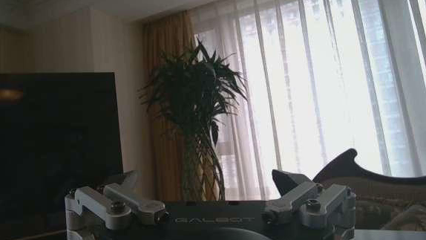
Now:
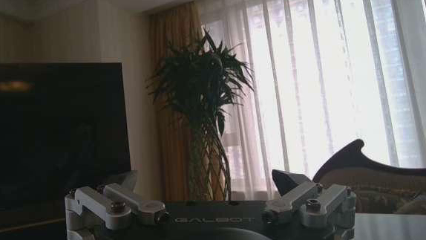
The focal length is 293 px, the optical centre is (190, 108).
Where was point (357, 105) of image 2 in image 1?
[349, 114]
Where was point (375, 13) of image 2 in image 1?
[365, 21]
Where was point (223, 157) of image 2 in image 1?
[216, 167]
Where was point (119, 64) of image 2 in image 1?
[112, 73]
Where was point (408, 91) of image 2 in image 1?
[399, 100]
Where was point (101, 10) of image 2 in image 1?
[94, 20]
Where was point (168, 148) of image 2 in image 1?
[162, 157]
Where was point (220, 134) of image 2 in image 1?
[214, 143]
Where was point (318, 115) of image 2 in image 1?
[311, 123]
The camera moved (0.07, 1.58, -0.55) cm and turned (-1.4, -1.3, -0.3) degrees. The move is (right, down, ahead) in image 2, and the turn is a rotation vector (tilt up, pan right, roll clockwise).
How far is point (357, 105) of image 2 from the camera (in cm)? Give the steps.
In image 1: (349, 114)
Lens distortion: small
Without the rotation = (349, 114) rotated by (1.4, 1.3, 0.3) degrees = (358, 108)
Parallax in y = 108 - 105 = 3 px, too small to triangulate
Estimated depth: about 220.3 cm
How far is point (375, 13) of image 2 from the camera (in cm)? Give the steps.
In image 1: (365, 21)
Lens distortion: small
Without the rotation = (365, 21) rotated by (1.4, 1.3, 0.3) degrees = (376, 13)
Parallax in x = 376 - 375 = 1 px, too small to triangulate
Estimated depth: about 217.6 cm
